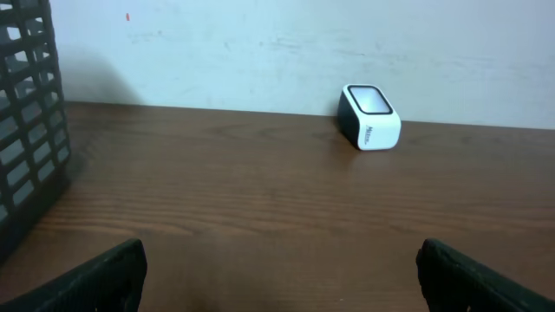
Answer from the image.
Relative to the gripper, the grey slotted basket at (33, 125) is on the left.
The distance between the lens and the grey slotted basket at (33, 125) is 27.4 cm.
